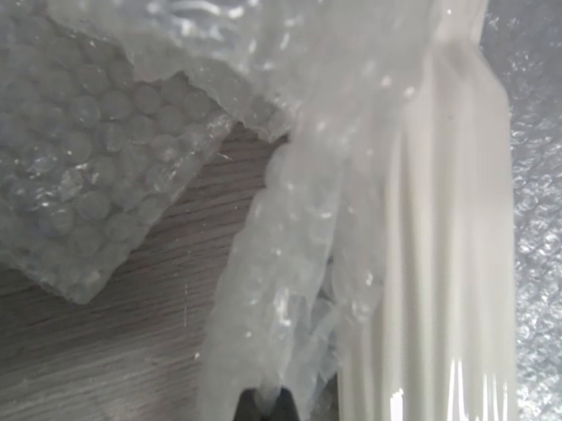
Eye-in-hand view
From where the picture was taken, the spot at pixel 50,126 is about 114 mm away.
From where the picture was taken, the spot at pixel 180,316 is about 142 mm away.
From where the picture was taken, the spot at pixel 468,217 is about 119 mm away.
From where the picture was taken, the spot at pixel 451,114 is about 121 mm away.
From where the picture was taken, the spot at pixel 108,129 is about 119 mm away.
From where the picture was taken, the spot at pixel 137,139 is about 124 mm away.
